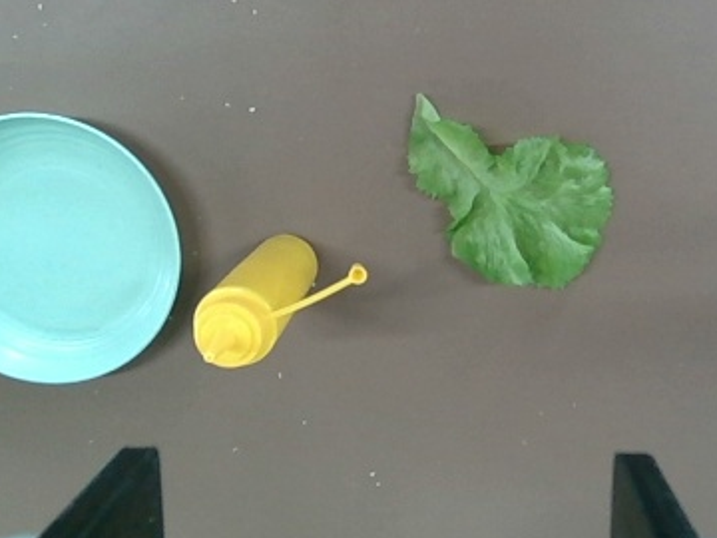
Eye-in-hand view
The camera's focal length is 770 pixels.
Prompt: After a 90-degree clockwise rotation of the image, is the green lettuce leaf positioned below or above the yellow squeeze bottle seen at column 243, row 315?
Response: below

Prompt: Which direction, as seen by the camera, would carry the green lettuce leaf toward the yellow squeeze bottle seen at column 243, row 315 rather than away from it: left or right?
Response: left

